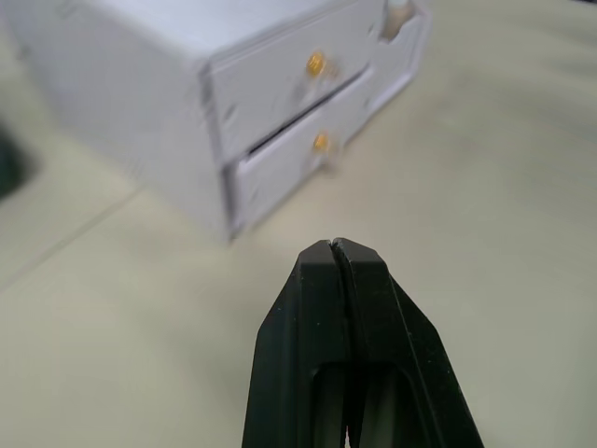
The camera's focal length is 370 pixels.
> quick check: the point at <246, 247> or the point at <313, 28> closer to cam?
The point at <313, 28>.
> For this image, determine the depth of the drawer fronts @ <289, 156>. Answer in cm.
23.1 centimeters.
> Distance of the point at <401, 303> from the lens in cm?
6.8 centimeters.
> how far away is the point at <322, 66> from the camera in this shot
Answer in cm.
20.5 centimeters.
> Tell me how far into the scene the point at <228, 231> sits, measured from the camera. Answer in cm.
22.6 centimeters.
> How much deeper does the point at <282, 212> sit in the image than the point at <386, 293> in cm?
19.2 centimeters.
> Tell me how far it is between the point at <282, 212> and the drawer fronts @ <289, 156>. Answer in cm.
4.6 centimeters.
